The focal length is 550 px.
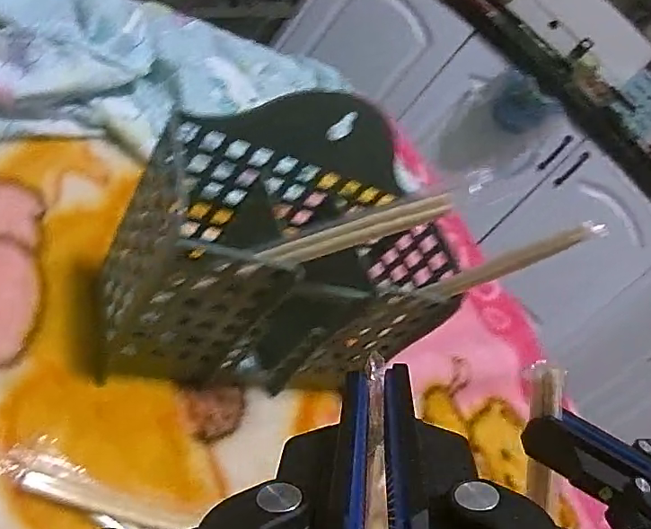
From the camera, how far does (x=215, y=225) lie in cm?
30.8

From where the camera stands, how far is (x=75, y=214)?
0.326m

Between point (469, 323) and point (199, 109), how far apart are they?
324 millimetres

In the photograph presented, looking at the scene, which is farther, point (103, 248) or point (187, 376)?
point (103, 248)

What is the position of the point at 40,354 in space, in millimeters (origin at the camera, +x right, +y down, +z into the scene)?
(-145, 45, 253)

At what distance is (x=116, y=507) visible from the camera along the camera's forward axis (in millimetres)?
220

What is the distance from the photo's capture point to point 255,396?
32.2 cm

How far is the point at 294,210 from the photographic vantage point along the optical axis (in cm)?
31.9

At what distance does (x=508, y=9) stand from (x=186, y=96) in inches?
67.53

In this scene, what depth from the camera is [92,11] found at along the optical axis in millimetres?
382

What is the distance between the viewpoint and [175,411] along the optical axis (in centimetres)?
28.1

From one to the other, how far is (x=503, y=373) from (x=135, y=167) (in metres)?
0.370

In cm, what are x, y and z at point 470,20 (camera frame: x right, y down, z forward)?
(37.5, -64.5, 132.5)

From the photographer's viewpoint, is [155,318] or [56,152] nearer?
[155,318]

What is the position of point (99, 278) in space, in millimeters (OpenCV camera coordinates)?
(-130, 8, 300)

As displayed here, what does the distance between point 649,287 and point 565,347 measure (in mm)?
351

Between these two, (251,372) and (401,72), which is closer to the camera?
(251,372)

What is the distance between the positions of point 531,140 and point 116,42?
1.251 meters

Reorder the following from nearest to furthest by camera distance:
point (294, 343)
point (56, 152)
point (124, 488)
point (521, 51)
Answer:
point (124, 488) < point (294, 343) < point (56, 152) < point (521, 51)

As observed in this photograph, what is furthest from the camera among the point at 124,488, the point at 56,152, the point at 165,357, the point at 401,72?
the point at 401,72

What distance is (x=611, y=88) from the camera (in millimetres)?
1556

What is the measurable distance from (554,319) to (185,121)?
1.555 m

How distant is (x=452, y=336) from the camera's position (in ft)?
1.611
